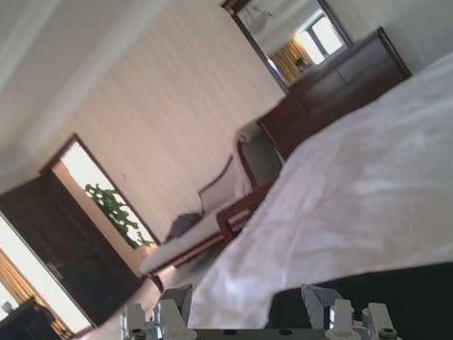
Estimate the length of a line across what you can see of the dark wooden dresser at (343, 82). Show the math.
Real size ~ 113.1 cm
Opposite edges: (267, 133), (394, 50)
Size in the image = sqrt((394 - 267)**2 + (133 - 50)**2) = 152 px
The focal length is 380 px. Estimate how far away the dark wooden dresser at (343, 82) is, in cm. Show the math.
Depth = focal length * real size / size in the image = 380 * 113.1 / 152 = 282.8 cm
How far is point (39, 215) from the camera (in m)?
4.730
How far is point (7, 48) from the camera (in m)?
3.159
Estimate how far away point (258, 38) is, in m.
3.351
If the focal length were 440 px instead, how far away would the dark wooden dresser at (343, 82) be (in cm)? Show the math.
Depth = focal length * real size / size in the image = 440 * 113.1 / 152 = 327.4 cm
